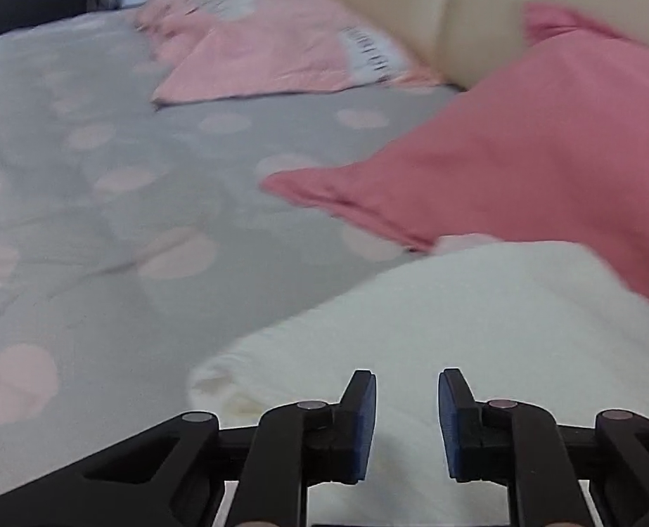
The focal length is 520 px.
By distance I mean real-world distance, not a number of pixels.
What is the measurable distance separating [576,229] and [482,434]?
0.347 m

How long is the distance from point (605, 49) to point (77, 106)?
0.716 m

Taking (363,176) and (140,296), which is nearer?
(140,296)

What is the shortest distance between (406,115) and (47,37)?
945mm

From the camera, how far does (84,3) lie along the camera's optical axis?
6.217ft

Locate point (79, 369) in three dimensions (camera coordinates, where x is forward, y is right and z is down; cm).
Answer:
(32.3, -16.8, 7.0)

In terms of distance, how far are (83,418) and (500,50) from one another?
0.749 m

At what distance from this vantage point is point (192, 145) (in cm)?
60.3

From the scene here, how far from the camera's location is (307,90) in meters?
0.773

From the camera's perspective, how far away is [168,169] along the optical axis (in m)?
0.552

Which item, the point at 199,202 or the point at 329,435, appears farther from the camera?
the point at 199,202

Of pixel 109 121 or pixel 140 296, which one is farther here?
pixel 109 121

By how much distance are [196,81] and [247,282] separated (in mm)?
451

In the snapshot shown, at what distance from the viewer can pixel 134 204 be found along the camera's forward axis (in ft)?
1.607

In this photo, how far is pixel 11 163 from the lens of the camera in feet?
1.812

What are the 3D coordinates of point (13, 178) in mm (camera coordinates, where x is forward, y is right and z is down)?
(523, -363, -94)

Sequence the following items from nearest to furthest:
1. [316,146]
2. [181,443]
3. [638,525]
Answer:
[638,525], [181,443], [316,146]

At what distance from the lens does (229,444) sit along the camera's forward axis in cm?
9.7

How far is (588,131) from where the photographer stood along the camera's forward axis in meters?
0.412

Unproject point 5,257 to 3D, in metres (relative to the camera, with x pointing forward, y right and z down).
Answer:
(0.409, -0.289, -0.005)

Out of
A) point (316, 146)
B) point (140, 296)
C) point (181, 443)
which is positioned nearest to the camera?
point (181, 443)

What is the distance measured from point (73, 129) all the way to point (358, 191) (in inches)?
16.12

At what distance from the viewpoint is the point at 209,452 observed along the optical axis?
9.2 cm
